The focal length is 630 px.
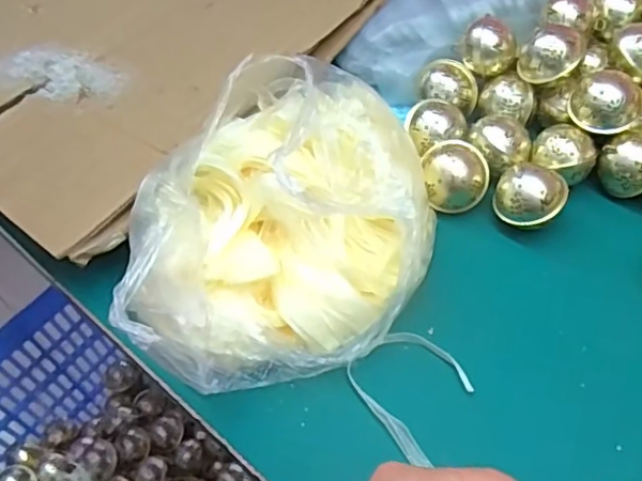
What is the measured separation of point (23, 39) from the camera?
79.7 centimetres

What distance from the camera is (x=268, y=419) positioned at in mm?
471

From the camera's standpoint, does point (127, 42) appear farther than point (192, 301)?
Yes

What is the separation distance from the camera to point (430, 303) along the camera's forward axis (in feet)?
1.72

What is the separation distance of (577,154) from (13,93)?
1.960ft

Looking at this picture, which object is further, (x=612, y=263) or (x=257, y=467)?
(x=612, y=263)

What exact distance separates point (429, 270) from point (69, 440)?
2.879ft

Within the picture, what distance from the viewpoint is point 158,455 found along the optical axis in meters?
1.09

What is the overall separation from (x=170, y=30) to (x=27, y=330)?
561 millimetres

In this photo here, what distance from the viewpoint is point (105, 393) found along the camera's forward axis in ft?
4.06

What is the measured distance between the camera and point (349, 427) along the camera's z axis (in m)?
0.46

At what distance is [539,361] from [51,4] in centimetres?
73.0

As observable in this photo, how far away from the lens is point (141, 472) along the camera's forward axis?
1.07 metres

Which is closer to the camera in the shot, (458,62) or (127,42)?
(458,62)

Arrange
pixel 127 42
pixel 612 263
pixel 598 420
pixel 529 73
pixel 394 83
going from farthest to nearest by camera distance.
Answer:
1. pixel 127 42
2. pixel 394 83
3. pixel 529 73
4. pixel 612 263
5. pixel 598 420

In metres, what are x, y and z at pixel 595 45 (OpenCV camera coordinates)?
(0.290, -0.207, 0.650)

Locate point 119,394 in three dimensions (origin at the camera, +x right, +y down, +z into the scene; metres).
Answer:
(-0.375, 0.288, 1.202)

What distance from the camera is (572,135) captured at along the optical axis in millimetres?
561

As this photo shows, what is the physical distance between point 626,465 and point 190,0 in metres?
0.67

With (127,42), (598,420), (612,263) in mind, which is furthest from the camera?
(127,42)

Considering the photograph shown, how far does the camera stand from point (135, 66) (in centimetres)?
70.2

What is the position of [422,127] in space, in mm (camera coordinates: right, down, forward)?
(95, -106, 589)

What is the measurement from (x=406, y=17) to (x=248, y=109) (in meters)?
0.21
